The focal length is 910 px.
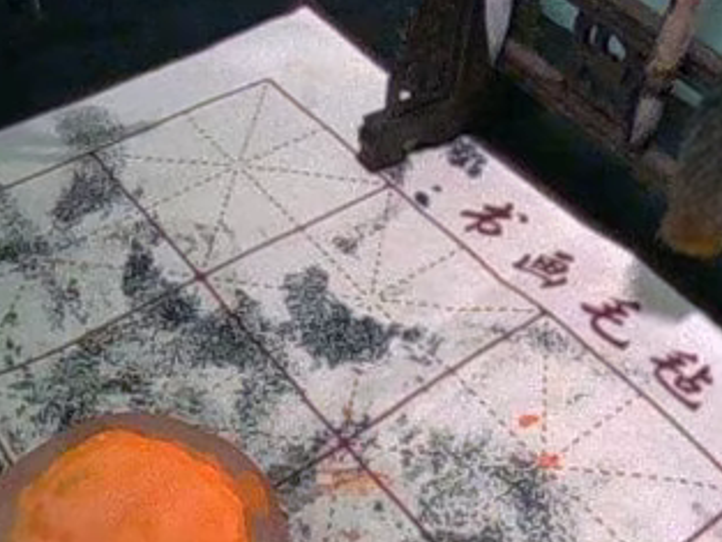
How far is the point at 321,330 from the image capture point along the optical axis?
0.354 m

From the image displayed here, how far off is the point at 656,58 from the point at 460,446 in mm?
146

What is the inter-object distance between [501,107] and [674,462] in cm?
19.9

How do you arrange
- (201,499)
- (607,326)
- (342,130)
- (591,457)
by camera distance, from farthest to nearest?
(342,130) → (607,326) → (591,457) → (201,499)

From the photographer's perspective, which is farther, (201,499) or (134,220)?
(134,220)

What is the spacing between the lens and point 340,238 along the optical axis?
0.391 meters

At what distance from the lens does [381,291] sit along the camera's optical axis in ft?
1.213

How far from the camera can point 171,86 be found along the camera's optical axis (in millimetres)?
463

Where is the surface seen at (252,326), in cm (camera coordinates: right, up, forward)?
(-4.2, -2.2, 35.6)

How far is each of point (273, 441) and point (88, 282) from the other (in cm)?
11.0

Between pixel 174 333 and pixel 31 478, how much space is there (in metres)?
0.083

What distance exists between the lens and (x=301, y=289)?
0.370m

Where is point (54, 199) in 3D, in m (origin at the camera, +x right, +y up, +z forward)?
(-0.135, 0.031, 0.406)

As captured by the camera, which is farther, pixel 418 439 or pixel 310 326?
pixel 310 326

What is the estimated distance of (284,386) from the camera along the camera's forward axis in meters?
0.336

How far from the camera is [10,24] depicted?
498mm

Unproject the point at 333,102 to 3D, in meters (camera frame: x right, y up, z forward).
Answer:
(-0.013, 0.082, 0.455)

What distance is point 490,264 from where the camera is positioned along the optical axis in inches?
14.97

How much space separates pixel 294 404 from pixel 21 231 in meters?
0.150

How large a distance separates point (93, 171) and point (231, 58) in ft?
0.344

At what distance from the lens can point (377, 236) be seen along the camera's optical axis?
0.392 meters

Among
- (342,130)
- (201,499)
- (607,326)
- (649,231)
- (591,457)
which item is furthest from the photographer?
(342,130)

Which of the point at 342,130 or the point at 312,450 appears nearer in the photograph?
the point at 312,450
